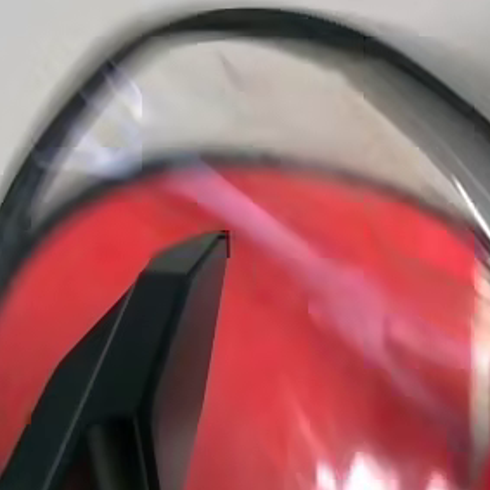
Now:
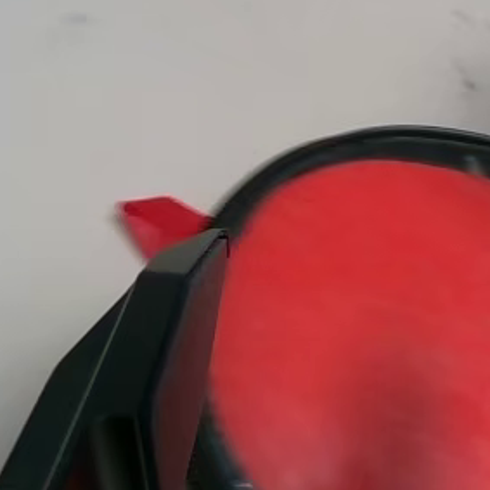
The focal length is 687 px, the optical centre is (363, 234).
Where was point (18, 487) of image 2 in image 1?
on the gripper
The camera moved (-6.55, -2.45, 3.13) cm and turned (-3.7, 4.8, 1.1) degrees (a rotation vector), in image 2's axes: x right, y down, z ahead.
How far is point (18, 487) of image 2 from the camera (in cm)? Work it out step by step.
Match in image 1: it moves with the camera, so can't triangulate
Depth by eye: about 6.9 cm
